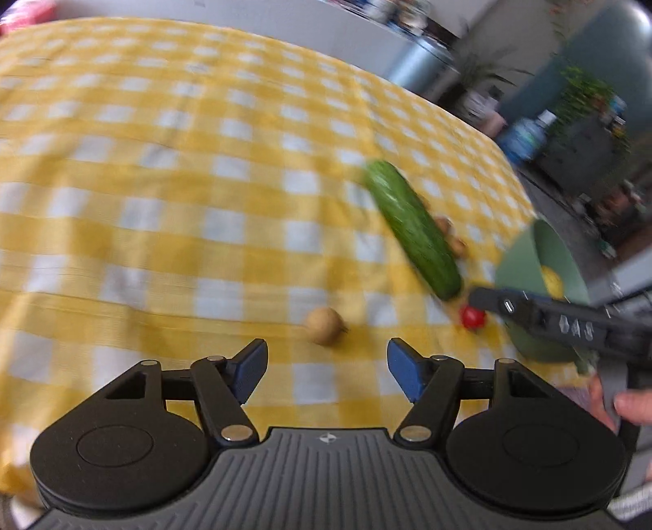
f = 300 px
(1) Is point (x=181, y=202) more remote from the camera than point (x=122, y=281)?
A. No B. Yes
Solution: B
(2) Camera-to-point (x=332, y=364) range?
A. 0.199 m B. 0.391 m
Solution: A
(3) Distance from camera to point (x=554, y=401): does it exceed 0.1 m?
A. Yes B. No
Solution: B
